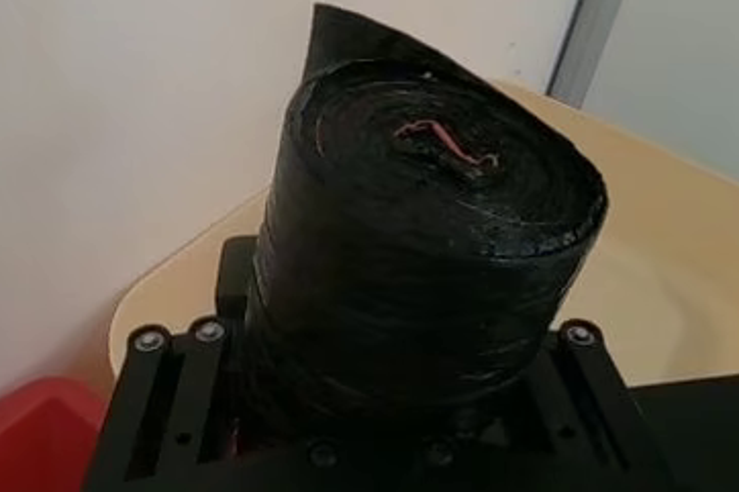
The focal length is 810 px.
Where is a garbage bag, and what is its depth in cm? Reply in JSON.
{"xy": [415, 233], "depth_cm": 10.7}
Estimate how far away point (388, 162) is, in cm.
11.5
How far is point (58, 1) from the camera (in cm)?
23.4
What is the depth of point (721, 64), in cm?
66.3
